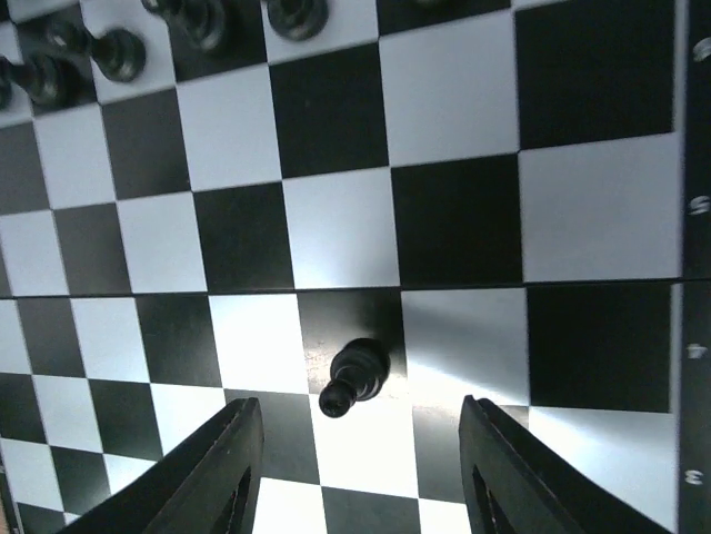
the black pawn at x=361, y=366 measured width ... 0.6in
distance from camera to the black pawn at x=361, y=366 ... 4.7in
